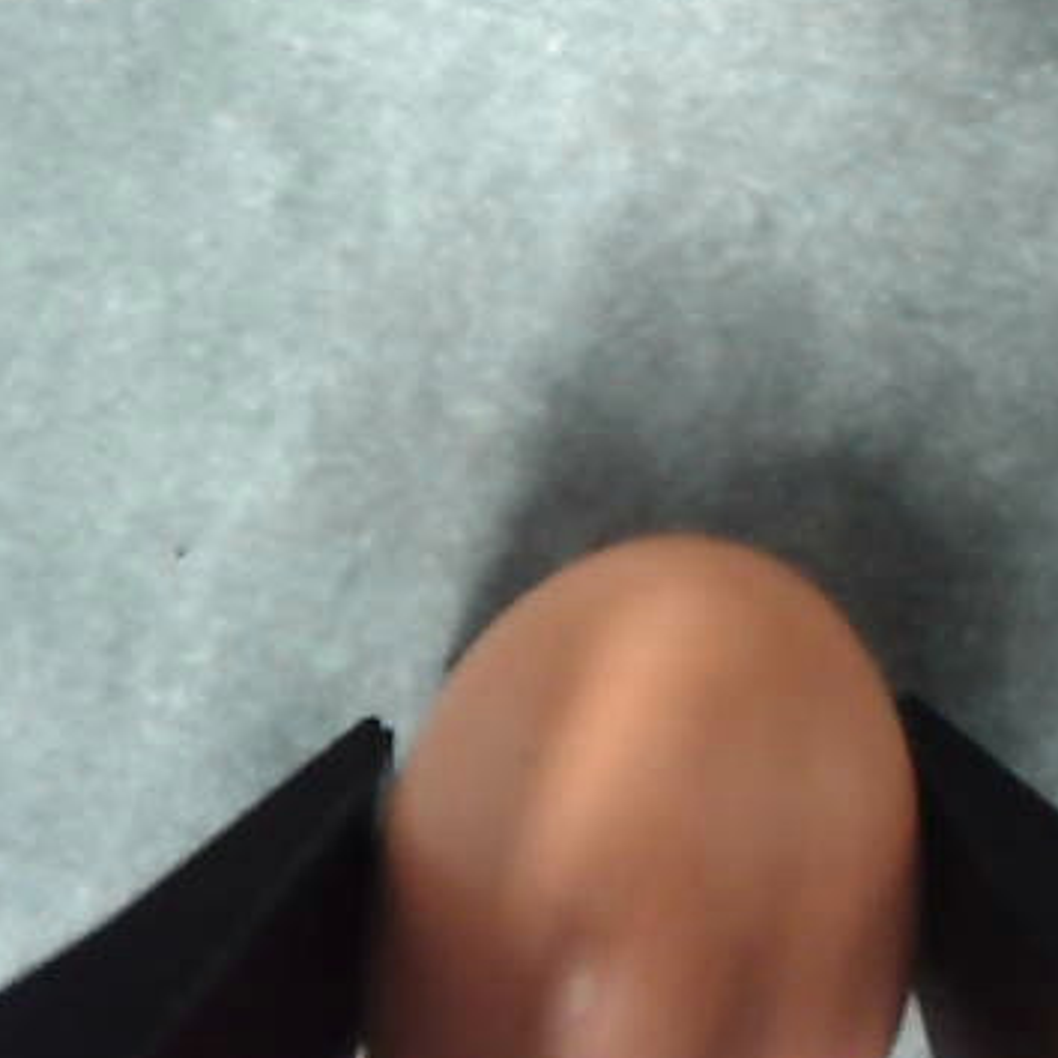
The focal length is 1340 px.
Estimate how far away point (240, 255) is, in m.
0.138
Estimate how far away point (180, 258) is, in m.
0.139
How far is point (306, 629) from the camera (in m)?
0.136
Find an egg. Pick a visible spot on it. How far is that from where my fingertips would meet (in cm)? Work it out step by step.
Where the fingertips would meet: pixel (644, 752), depth: about 12.3 cm
Egg: pixel (647, 904), depth: about 8.6 cm
Ahead = object depth - fingertip depth = 8.6 - 12.3 = -3.7 cm
Right of the fingertips: about 0.0 cm
Down from the fingertips: about 0.1 cm
Straight-line distance = sqrt(ahead^2 + right^2 + down^2) = sqrt((-3.7)^2 + 0.0^2 + 0.1^2) = 3.7 cm
